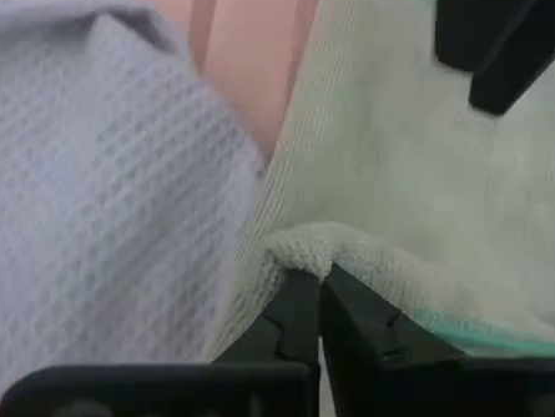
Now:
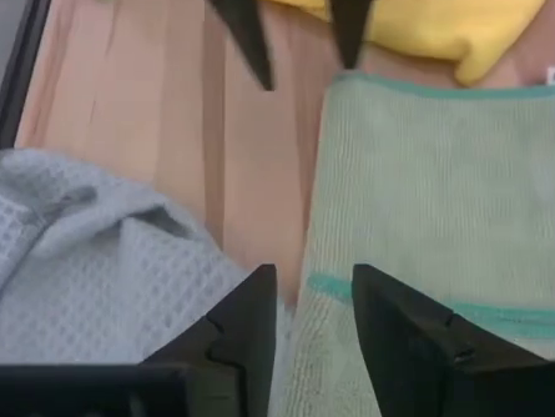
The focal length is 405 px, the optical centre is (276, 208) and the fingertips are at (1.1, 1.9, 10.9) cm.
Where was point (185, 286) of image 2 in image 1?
[162, 99]
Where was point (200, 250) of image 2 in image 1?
[184, 68]
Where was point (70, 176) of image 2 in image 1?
out of view
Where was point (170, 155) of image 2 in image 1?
out of view
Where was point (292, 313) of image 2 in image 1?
[264, 165]
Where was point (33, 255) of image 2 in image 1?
out of view
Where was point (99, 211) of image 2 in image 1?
out of view
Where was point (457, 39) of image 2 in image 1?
out of view
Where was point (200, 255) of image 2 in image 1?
[184, 73]
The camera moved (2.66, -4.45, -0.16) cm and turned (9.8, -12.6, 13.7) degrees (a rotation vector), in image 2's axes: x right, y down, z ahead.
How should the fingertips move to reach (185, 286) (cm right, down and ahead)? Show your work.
Same point in image 1: (162, 99)
Lens distortion: small
Without the rotation = (162, 99) rotated by (-9.8, 12.6, -13.7) degrees = (242, 191)
Parallax in y = 191 − 286 = -95 px
Pixels from centre = 191 − 208 = -17 px
Depth = (focal length × move down − pixels from centre × move ahead) ÷ parallax = (405 × (-4.45) − (-17) × (-0.16)) ÷ (-95) = (-1802.25 − 2.72) ÷ (-95) = -1804.97 ÷ (-95) = 19.0 cm
Right of the camera = (x − centre x) × depth ÷ focal length = (185 − 276) × 19.0 ÷ 405 = -4.3 cm
Down from the camera = (y − centre y) × depth ÷ focal length = (286 − 208) × 19.0 ÷ 405 = 3.7 cm
Offset = (right, down, depth) − fingertips = (-4.3, 3.7, 19.0) − (1.1, 1.9, 10.9) = (-5.4, 1.8, 8.1) cm
Between the fingers? no
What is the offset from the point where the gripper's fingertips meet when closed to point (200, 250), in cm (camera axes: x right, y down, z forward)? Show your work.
Same point in image 1: (184, 68)
Lens distortion: small
Without the rotation = (184, 68) rotated by (-9.8, 12.6, -13.7) degrees = (255, 158)
Parallax in y = 158 − 250 = -92 px
Pixels from centre = 158 − 208 = -50 px
Depth = (focal length × move down − pixels from centre × move ahead) ÷ parallax = (405 × (-4.45) − (-50) × (-0.16)) ÷ (-92) = (-1802.25 − 8) ÷ (-92) = -1810.25 ÷ (-92) = 19.7 cm
Right of the camera = (x − centre x) × depth ÷ focal length = (200 − 276) × 19.7 ÷ 405 = -3.7 cm
Down from the camera = (y − centre y) × depth ÷ focal length = (250 − 208) × 19.7 ÷ 405 = 2.0 cm
Offset = (right, down, depth) − fingertips = (-3.7, 2.0, 19.7) − (1.1, 1.9, 10.9) = (-4.8, 0.1, 8.8) cm
Between the fingers? no
